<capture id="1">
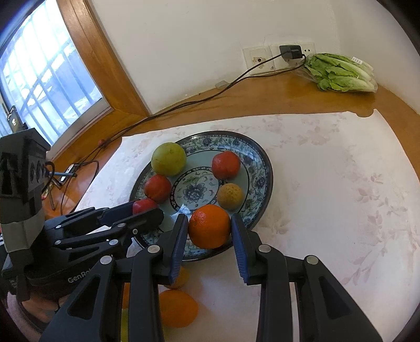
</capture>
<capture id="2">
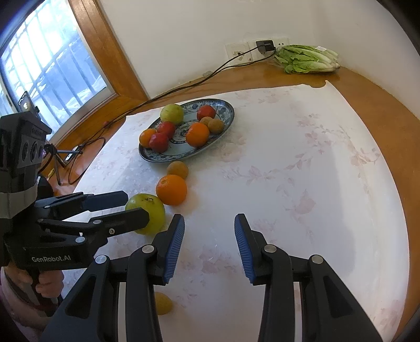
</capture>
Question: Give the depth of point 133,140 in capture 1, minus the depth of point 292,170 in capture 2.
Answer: 7.7 inches

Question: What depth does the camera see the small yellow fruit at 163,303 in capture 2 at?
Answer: 4.2 inches

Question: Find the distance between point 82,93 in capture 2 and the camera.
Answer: 23.5 inches

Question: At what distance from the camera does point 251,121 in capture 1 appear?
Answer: 10.0 inches

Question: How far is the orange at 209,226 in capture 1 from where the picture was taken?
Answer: 4.5 inches

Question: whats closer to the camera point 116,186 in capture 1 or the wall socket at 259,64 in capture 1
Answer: Point 116,186 in capture 1

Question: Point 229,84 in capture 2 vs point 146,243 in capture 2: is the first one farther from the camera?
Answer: Yes

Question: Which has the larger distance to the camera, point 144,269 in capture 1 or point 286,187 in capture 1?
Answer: Point 286,187 in capture 1

